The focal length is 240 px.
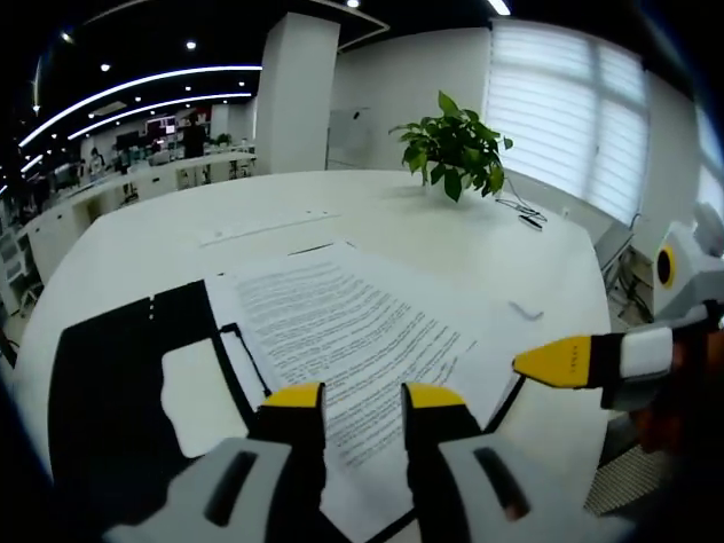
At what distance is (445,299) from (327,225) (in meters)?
0.27

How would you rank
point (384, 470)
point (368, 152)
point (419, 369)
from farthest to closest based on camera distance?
point (368, 152), point (419, 369), point (384, 470)

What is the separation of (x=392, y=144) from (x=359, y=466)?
3.14 meters

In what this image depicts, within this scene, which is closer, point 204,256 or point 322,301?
point 322,301

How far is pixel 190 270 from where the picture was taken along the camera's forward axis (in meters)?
0.27

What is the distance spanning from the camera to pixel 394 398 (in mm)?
153

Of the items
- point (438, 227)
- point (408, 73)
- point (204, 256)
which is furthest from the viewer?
point (408, 73)

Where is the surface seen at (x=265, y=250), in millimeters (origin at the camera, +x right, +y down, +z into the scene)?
(-145, -32, 340)

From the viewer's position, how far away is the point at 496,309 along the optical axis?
0.881ft

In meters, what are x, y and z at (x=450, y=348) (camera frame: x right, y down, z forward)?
(0.079, 0.069, 0.196)

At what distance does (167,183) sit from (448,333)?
2.27 meters

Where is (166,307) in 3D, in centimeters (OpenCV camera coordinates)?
(-21.9, 4.0, 20.2)

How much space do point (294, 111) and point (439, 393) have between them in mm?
2893

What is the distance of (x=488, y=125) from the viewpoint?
1.80m

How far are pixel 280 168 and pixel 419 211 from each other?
7.694 feet

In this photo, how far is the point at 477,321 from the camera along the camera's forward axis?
24.8cm

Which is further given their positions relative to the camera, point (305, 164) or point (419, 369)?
point (305, 164)

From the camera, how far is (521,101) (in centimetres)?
144.4

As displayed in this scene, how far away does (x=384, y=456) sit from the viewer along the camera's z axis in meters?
0.11

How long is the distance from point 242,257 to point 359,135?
10.287ft

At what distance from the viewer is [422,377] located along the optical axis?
0.17m

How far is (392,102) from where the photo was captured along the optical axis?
2.50 metres

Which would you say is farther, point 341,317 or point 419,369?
point 341,317
